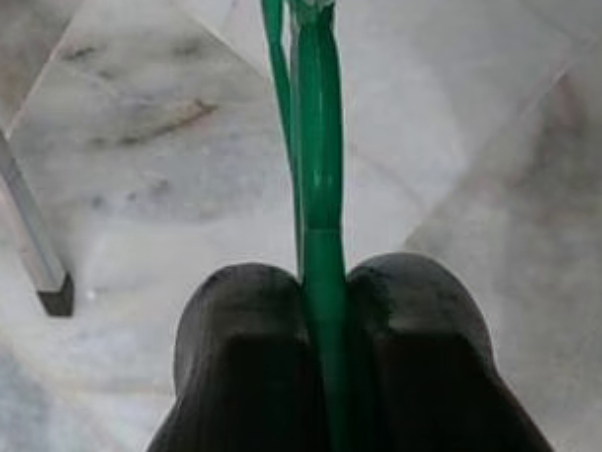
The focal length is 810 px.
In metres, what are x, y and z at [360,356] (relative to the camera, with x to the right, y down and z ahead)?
(0.006, 0.013, 0.078)

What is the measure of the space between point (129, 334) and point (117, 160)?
0.148m

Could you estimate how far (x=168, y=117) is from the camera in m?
0.684

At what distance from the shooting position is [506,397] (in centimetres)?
6.9

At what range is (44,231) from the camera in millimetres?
621

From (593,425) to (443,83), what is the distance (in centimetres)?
29.9

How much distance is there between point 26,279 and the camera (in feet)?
2.224

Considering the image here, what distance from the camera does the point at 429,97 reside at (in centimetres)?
67.0

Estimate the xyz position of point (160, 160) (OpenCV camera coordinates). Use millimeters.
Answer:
(-120, -55, 680)

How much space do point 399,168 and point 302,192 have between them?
0.578 meters

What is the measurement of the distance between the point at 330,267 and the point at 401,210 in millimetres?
579

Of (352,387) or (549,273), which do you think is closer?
(352,387)

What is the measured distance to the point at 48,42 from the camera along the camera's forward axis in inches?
27.45

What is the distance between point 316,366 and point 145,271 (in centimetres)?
61.5

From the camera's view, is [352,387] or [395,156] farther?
[395,156]

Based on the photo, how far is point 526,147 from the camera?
26.05 inches

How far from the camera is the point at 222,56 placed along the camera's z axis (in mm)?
686

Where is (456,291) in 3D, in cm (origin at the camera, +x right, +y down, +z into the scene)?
(1.7, 0.7, 8.7)

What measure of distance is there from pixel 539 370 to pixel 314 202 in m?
0.593

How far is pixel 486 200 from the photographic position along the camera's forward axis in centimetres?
65.9

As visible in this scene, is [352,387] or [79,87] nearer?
[352,387]
